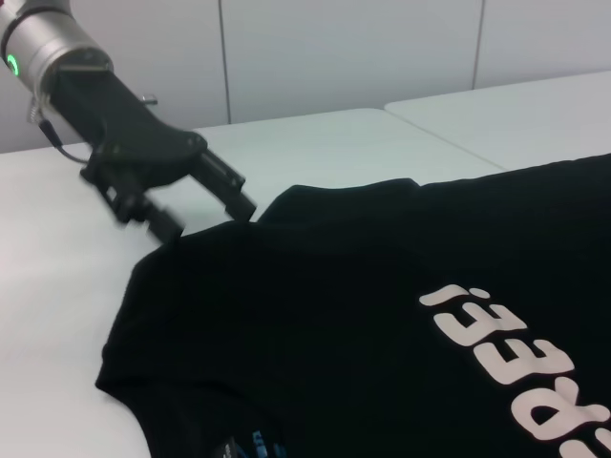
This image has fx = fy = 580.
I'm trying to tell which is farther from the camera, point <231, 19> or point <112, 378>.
Point <231, 19>.
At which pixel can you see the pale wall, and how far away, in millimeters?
<334, 57>, 865 mm
